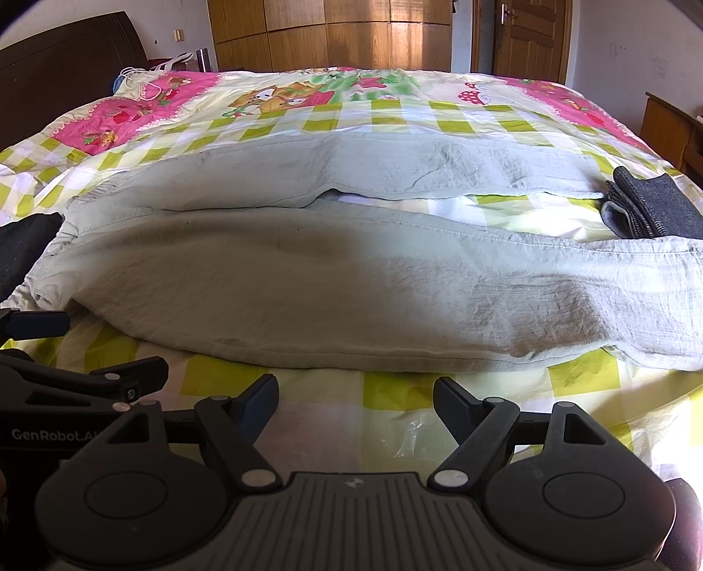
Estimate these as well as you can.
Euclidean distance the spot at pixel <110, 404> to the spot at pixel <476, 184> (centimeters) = 35.9
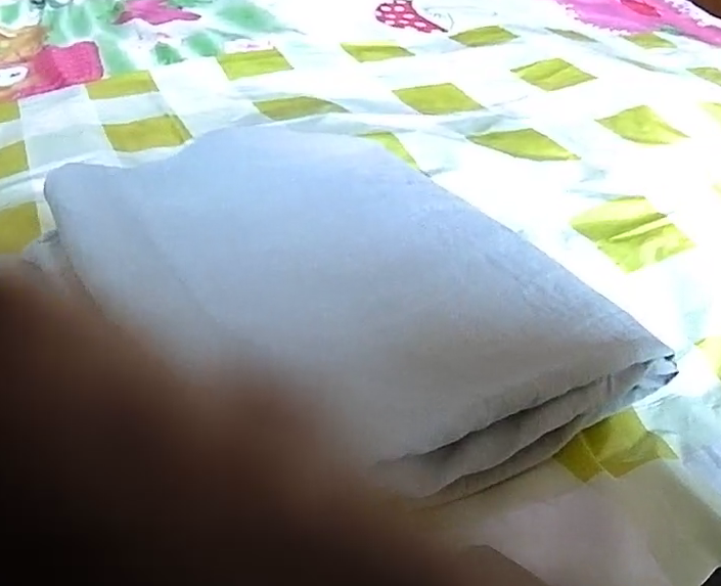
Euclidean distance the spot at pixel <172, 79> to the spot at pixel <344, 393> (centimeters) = 44.5
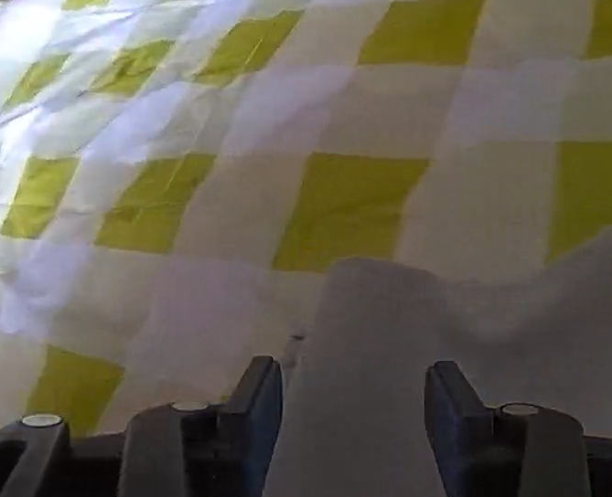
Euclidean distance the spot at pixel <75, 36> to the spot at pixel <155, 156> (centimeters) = 22.9
